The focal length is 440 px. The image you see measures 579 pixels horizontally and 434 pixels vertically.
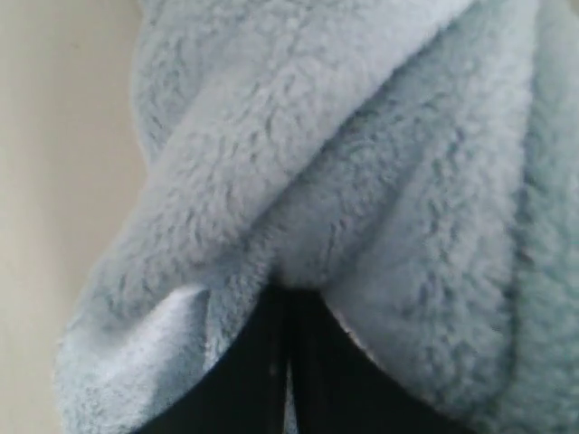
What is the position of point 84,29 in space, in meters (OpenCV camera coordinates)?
(-0.063, -0.052, 0.138)

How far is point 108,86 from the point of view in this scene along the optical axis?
0.447 feet

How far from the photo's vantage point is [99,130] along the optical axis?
0.136 metres

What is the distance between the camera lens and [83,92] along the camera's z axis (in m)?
0.138

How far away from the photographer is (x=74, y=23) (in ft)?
0.456

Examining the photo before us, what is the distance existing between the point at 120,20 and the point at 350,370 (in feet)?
0.391

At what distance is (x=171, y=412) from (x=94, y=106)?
0.102m

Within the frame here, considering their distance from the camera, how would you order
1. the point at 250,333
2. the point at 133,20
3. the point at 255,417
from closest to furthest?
the point at 255,417 → the point at 250,333 → the point at 133,20

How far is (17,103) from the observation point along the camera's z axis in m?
0.142

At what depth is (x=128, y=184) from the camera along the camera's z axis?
134mm

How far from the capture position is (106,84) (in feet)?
0.447

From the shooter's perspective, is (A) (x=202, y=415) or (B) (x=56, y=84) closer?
(A) (x=202, y=415)

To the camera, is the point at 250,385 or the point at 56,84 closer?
the point at 250,385

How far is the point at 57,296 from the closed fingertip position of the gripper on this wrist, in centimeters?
7.1

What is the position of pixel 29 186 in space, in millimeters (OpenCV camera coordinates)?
(-80, -3, 140)

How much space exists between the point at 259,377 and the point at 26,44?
0.422 ft

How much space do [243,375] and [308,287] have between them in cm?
3.7

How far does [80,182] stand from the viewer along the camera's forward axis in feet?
0.449

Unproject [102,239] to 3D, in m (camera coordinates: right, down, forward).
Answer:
(-0.056, 0.013, 0.134)

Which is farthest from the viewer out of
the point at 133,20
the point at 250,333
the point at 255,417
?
the point at 133,20

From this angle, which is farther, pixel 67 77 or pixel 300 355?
pixel 67 77

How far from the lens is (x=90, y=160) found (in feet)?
0.447

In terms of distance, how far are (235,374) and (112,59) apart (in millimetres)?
104

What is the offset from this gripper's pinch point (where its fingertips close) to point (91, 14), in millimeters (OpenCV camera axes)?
(-60, -88, 18)

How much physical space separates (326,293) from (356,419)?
0.048 metres
